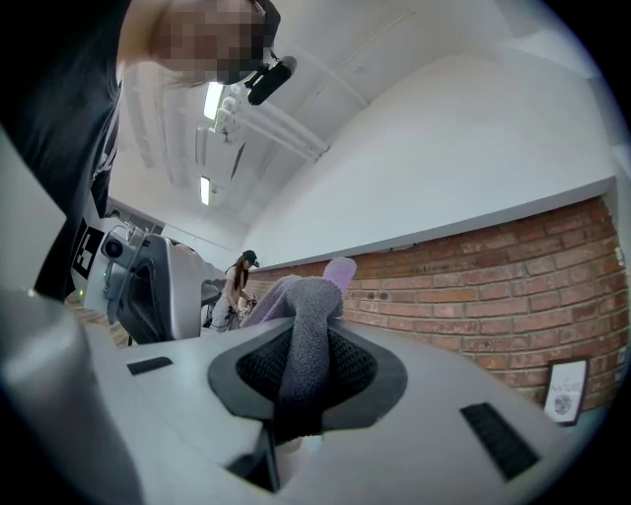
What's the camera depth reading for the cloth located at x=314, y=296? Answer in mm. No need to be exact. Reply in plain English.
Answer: 97 millimeters, roughly.
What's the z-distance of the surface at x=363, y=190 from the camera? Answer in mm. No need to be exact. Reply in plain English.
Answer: Looks like 856 millimeters.
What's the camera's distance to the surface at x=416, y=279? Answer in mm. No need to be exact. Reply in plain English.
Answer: Close to 559 millimeters.
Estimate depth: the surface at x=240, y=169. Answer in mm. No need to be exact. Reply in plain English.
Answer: Roughly 2599 millimeters from the viewpoint.
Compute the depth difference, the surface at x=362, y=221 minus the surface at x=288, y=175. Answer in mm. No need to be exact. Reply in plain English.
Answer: Looks like -1756 millimeters.
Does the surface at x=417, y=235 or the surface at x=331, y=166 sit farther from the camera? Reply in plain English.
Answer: The surface at x=331, y=166 is further.
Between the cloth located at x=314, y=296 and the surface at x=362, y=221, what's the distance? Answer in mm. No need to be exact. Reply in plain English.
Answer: The distance is about 753 millimeters.
